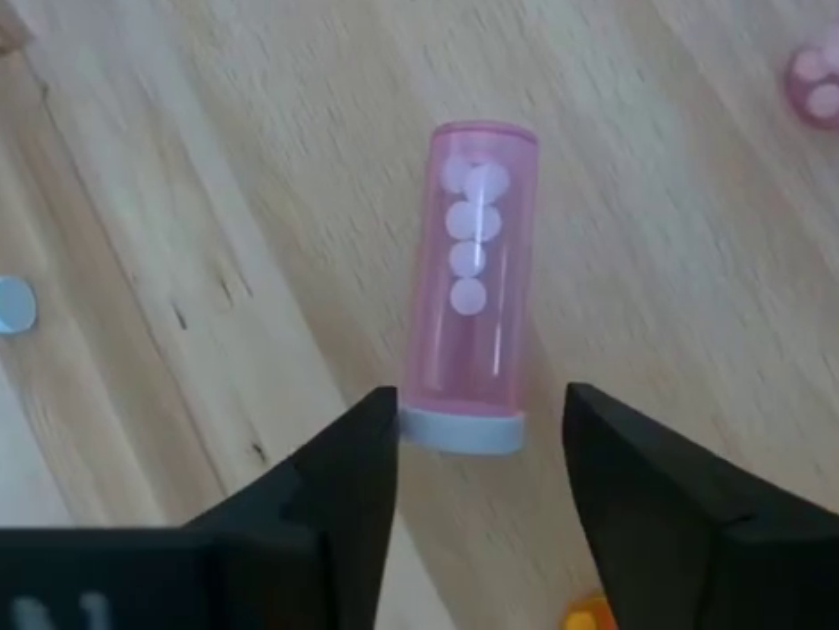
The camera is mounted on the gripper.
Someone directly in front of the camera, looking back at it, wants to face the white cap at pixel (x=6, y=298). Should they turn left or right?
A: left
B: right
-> B
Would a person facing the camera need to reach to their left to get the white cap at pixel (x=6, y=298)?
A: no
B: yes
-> A
